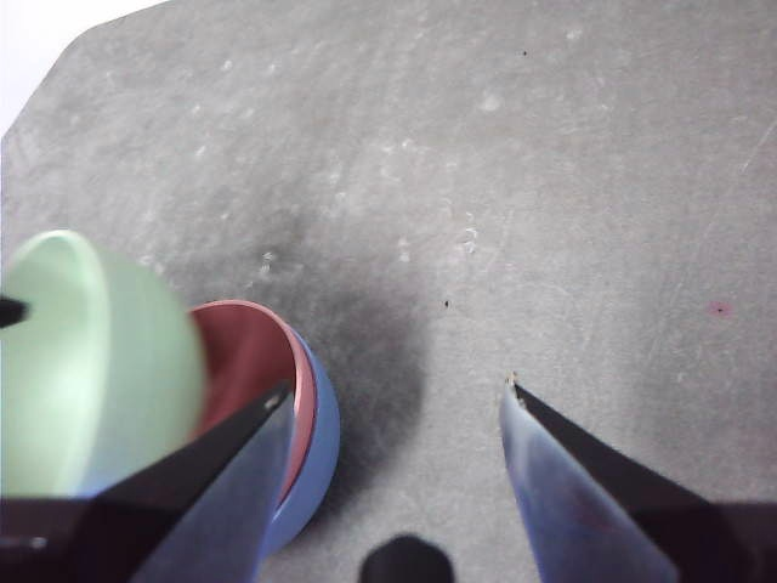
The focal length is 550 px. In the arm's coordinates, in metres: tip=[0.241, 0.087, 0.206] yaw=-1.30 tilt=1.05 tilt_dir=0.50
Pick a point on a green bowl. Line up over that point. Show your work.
Green bowl: pixel (103, 369)
Spot straight below the gripper: (540, 572)
Error right in the image ≈ -0.148 m
Error up in the image ≈ 0.059 m
Image right, in the arm's axes = (cos(yaw), sin(yaw)) = (cos(-1.30), sin(-1.30)) = (0.267, -0.964)
Image up, in the arm's axes = (-sin(yaw), cos(yaw)) = (0.964, 0.267)
Move = error right × image right + error up × image up = -0.148 × (0.267, -0.964) + 0.059 × (0.964, 0.267) = (0.017, 0.158) m
Target = tip + move = (0.241, 0.087) + (0.017, 0.158) = (0.258, 0.245) m
Length of the move = √(0.017² + 0.158²) = 0.159 m
Lined up to begin with (within 0.02 m)? 0.159 ≥ 0.02, so no
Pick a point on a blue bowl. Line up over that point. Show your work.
Blue bowl: pixel (295, 510)
Spot straight below the gripper: (540, 572)
Error right in the image ≈ -0.108 m
Error up in the image ≈ 0.024 m
Image right, in the arm's axes = (cos(yaw), sin(yaw)) = (cos(-1.30), sin(-1.30)) = (0.267, -0.964)
Image up, in the arm's axes = (-sin(yaw), cos(yaw)) = (0.964, 0.267)
Move = error right × image right + error up × image up = -0.108 × (0.267, -0.964) + 0.024 × (0.964, 0.267) = (-0.006, 0.111) m
Target = tip + move = (0.241, 0.087) + (-0.006, 0.111) = (0.235, 0.198) m
Length of the move = √((-0.006)² + 0.111²) = 0.111 m
Lined up to begin with (within 0.02 m)? 0.111 ≥ 0.02, so no
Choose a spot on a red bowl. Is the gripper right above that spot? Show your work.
Red bowl: pixel (255, 351)
Spot straight below the gripper: (540, 572)
Error right in the image ≈ -0.153 m
Error up in the image ≈ 0.125 m
Image right, in the arm's axes = (cos(yaw), sin(yaw)) = (cos(-1.30), sin(-1.30)) = (0.267, -0.964)
Image up, in the arm's axes = (-sin(yaw), cos(yaw)) = (0.964, 0.267)
Move = error right × image right + error up × image up = -0.153 × (0.267, -0.964) + 0.125 × (0.964, 0.267) = (0.080, 0.181) m
Target = tip + move = (0.241, 0.087) + (0.080, 0.181) = (0.321, 0.268) m
Length of the move = √(0.080² + 0.181²) = 0.198 m
Lined up (within 0.02 m)? 0.198 ≥ 0.02, so no
